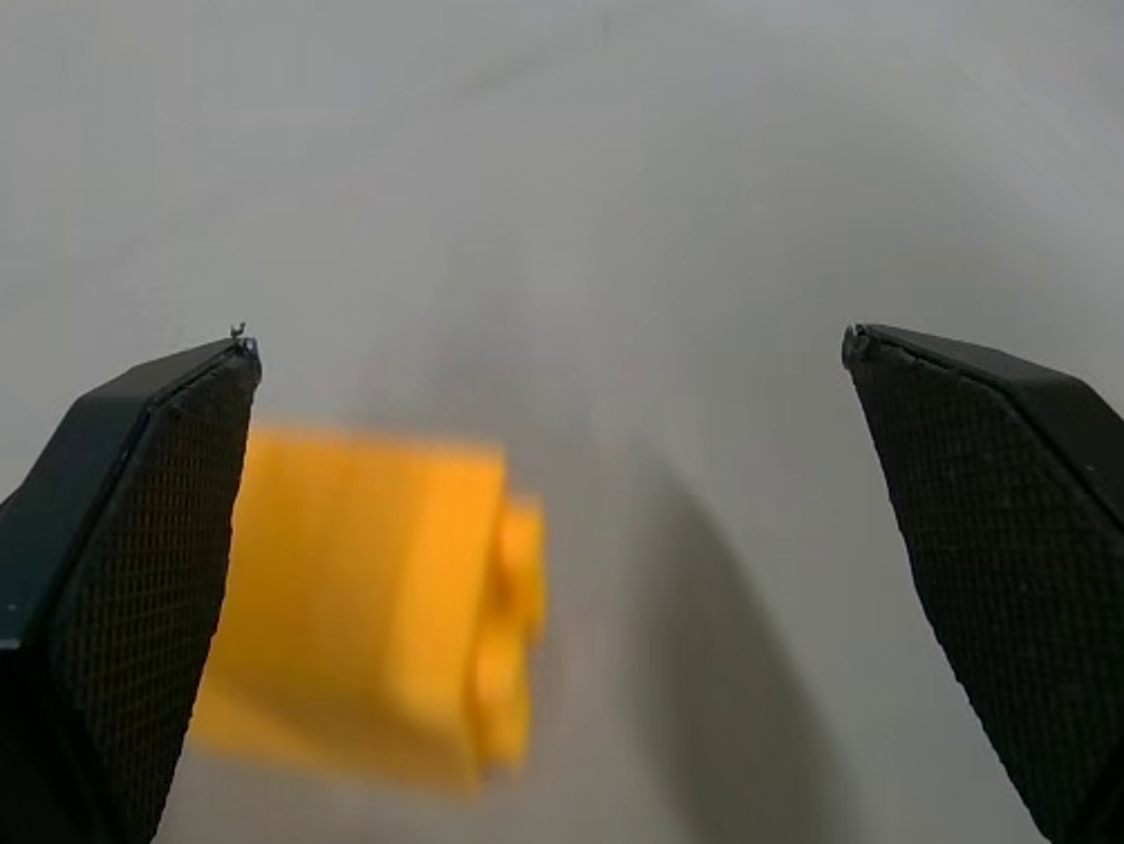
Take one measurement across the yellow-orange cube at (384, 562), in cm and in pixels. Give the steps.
True size ≈ 4.4 cm
Endpoints: (355, 772), (402, 440)
Size in the image = √((402 - 355)² + (772 - 440)²) = 335 px
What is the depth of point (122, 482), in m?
0.067
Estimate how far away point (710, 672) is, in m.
0.127
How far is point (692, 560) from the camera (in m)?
0.141
